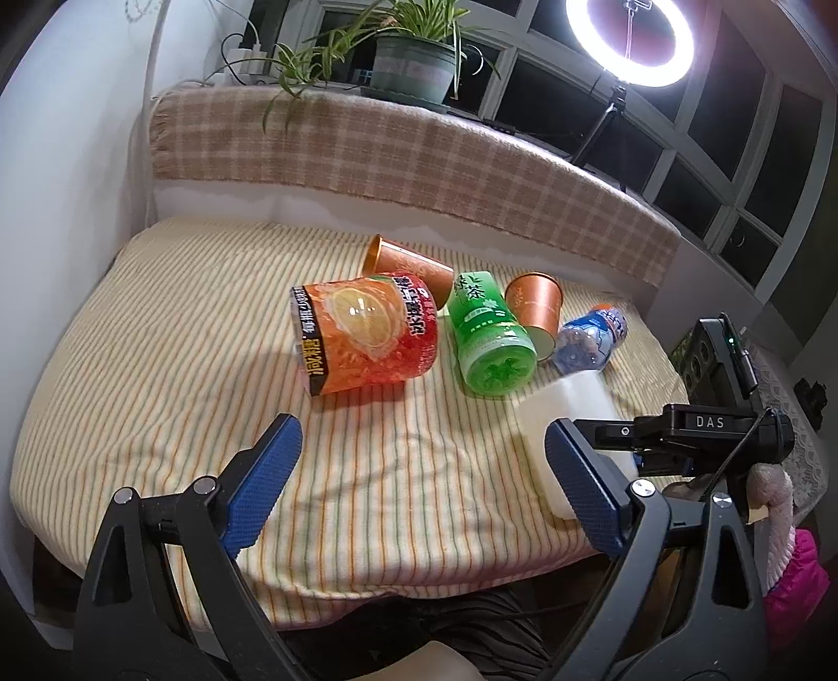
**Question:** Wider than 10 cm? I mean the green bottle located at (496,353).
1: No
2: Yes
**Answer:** 1: No

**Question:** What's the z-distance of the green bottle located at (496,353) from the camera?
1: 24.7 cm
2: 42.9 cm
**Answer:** 1: 24.7 cm

